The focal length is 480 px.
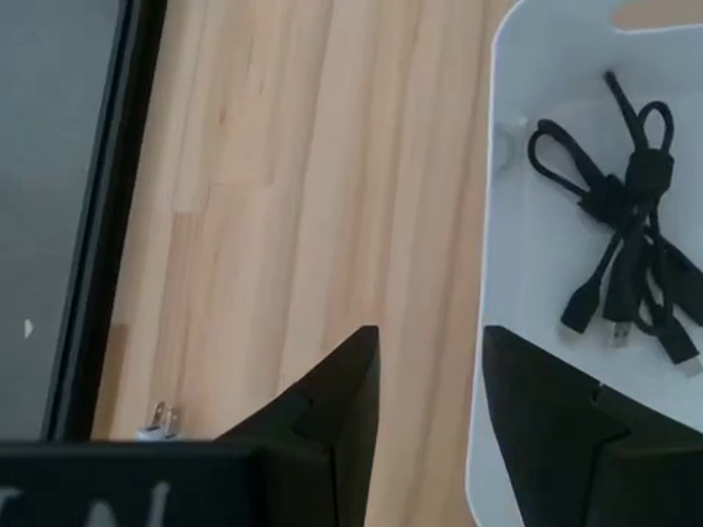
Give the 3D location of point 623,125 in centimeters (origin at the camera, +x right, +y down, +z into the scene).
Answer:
(12.7, -6.5, 21.1)

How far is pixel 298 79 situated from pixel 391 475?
232 millimetres

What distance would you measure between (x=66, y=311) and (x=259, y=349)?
0.13 m

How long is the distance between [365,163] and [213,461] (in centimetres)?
24.2

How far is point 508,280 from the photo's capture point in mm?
219

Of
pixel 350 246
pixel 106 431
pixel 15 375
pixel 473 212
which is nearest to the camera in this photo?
pixel 473 212

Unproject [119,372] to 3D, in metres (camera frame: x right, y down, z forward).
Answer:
(-0.149, 0.071, 0.318)

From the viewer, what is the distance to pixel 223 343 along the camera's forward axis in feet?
0.95

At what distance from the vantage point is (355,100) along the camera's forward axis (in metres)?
0.27

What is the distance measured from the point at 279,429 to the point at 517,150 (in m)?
0.20

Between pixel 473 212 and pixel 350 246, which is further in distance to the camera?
pixel 350 246

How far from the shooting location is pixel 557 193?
0.22 metres

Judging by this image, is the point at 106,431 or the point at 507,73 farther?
the point at 106,431

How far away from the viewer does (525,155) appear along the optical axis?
0.23m

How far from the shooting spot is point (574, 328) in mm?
205

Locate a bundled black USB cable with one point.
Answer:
(639, 205)

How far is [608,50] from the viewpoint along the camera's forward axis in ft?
0.61

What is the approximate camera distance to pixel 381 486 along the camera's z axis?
241 millimetres
